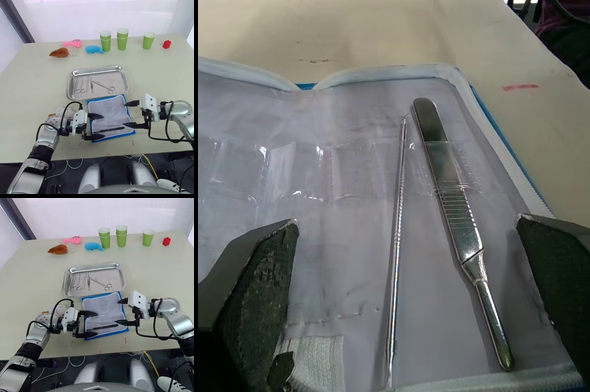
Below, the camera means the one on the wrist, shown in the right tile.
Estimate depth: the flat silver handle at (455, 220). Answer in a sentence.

Seen from the camera, the flat silver handle at (455, 220) lies at a depth of 4.1 inches.

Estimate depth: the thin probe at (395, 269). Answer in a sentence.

Seen from the camera, the thin probe at (395, 269) lies at a depth of 3.6 inches.

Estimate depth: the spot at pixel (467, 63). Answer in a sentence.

Seen from the camera, the spot at pixel (467, 63) lies at a depth of 7.8 inches.

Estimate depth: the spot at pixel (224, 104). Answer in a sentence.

Seen from the camera, the spot at pixel (224, 104) lies at a depth of 5.6 inches.

